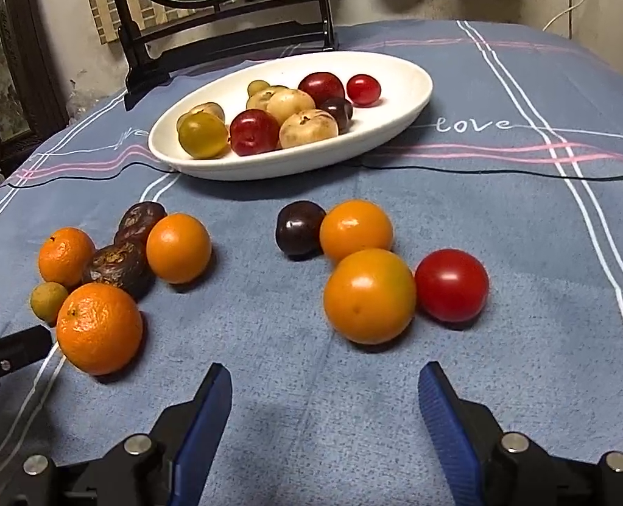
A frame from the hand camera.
Of the pair pixel (72,215) and pixel (154,406), the one farther out is pixel (72,215).
Pixel (44,72) is farther from the camera than pixel (362,214) by 101cm.
From where the picture was taken, pixel (162,315) is about 19cm away.
Pixel (126,240) lies at roughly 22cm from the camera.
